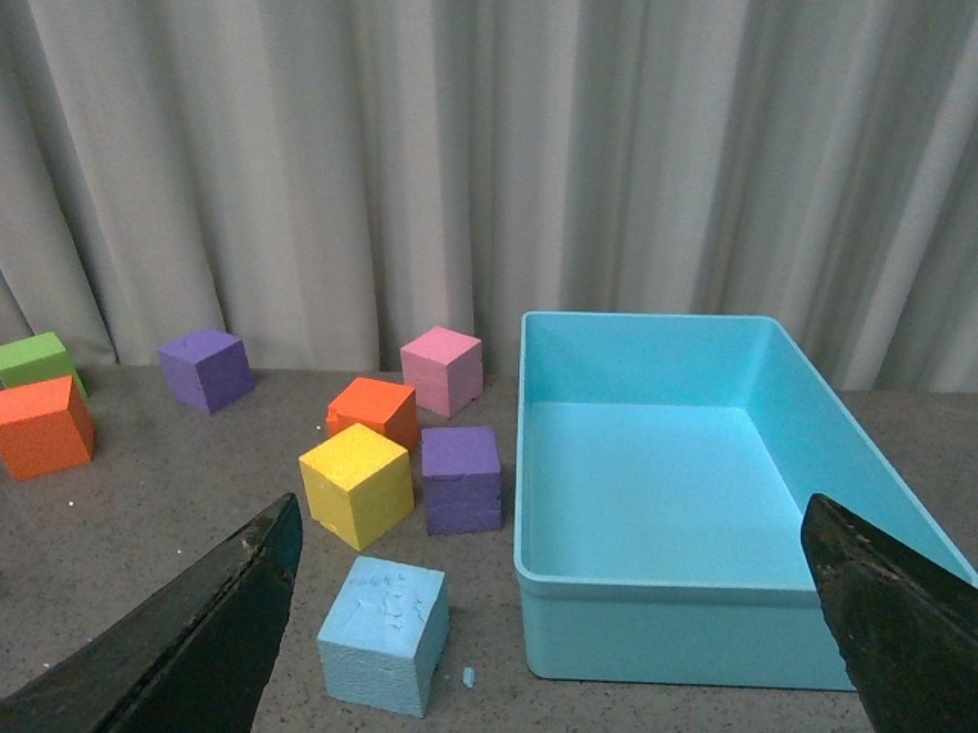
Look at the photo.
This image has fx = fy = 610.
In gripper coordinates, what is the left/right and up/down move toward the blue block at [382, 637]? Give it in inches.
Left by 2.7 inches / down by 8.8 inches.

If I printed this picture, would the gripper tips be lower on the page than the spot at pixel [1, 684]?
No.

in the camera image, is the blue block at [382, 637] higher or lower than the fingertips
Lower.

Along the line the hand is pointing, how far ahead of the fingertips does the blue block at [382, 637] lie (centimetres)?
Approx. 14.1 centimetres.

